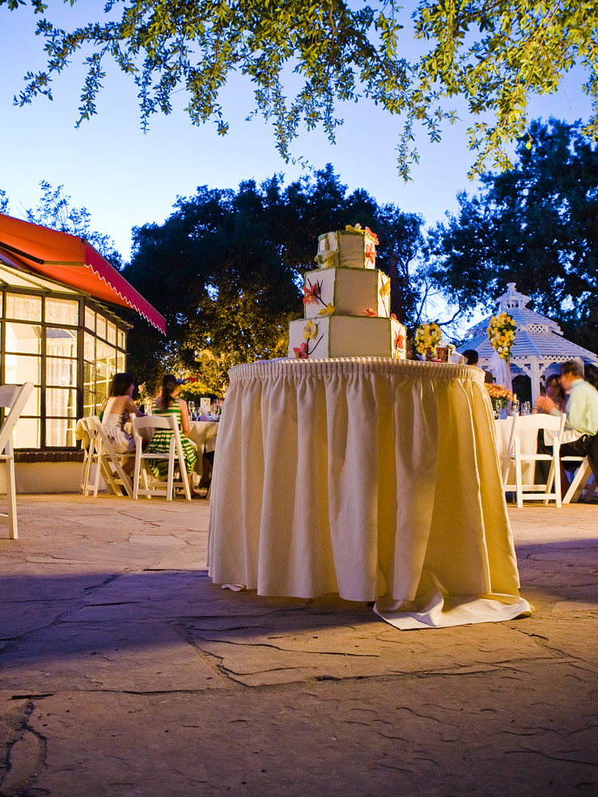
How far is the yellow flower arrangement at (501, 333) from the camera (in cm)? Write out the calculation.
Edge pixels: (508, 313), (499, 358)
Physical size ≈ 37.1 cm
Apparent size = √((508 − 499)² + (358 − 313)²) = 46 px
Focal length ≈ 770 px
Distance = focal length × physical size ÷ apparent size = 770 × 37.1 ÷ 46 = 621.0 cm
